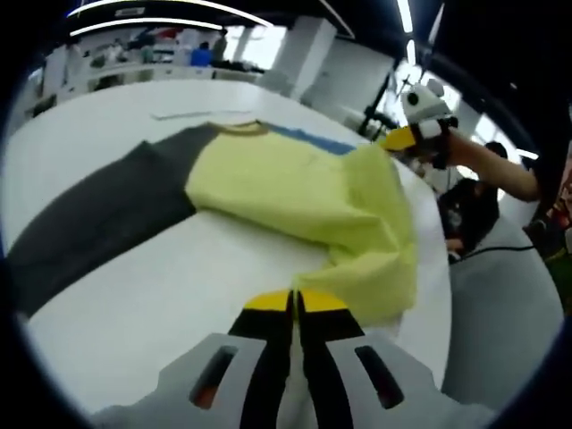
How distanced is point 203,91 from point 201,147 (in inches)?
18.57

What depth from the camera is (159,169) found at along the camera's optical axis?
6.76 inches

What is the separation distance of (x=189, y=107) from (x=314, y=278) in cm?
44.5

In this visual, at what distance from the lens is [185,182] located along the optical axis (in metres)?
0.171

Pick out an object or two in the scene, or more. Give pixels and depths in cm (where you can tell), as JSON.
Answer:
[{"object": "garment", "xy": [305, 192]}, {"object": "white table", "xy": [179, 277], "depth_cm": 10.7}]

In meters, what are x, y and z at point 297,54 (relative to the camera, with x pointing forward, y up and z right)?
(3.144, 3.428, 0.079)

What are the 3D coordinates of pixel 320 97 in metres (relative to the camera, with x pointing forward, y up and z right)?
(4.263, 2.883, 0.692)

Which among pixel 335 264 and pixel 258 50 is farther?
pixel 258 50

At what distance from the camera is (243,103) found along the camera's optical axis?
0.506 meters

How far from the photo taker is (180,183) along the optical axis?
168mm

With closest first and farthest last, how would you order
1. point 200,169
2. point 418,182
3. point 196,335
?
1. point 196,335
2. point 200,169
3. point 418,182

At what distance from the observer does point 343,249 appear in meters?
0.169

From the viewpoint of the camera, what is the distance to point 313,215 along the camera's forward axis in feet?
0.510

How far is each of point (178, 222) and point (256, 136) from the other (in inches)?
8.85

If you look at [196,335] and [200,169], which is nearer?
[196,335]

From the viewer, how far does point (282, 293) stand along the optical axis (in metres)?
0.105

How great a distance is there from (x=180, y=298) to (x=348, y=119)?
2392mm

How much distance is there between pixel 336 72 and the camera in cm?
380.2
